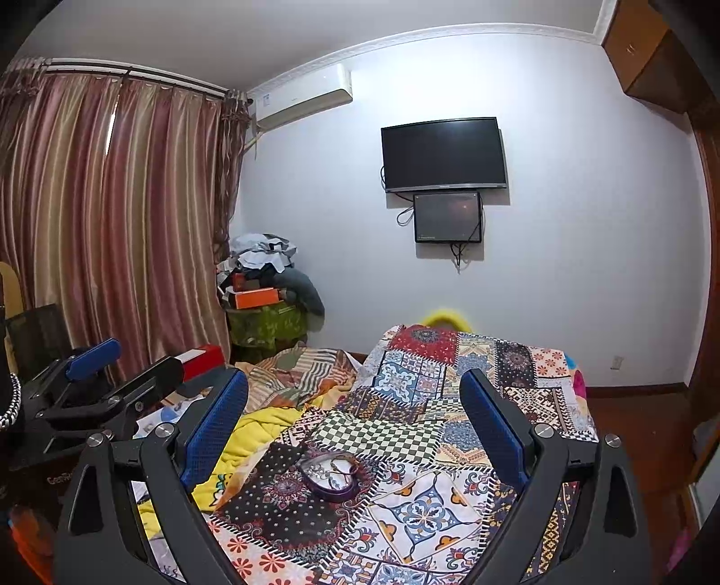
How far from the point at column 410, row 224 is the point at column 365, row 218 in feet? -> 1.0 ft
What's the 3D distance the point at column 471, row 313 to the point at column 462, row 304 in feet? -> 0.3 ft
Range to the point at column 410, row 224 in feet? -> 5.4 ft
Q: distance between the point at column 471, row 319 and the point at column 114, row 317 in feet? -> 7.2 ft
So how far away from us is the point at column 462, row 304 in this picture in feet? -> 5.2 ft
